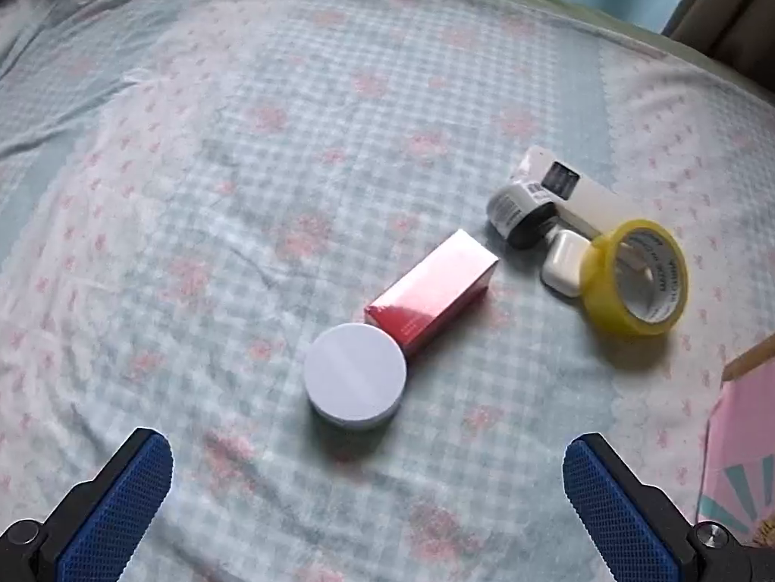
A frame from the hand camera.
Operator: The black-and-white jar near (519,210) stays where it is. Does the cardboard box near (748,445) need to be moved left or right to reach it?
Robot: Left
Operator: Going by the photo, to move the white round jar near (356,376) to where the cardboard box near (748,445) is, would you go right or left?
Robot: Right
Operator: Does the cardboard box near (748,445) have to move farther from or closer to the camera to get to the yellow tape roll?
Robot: Farther
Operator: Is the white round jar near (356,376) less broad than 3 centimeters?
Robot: Nope
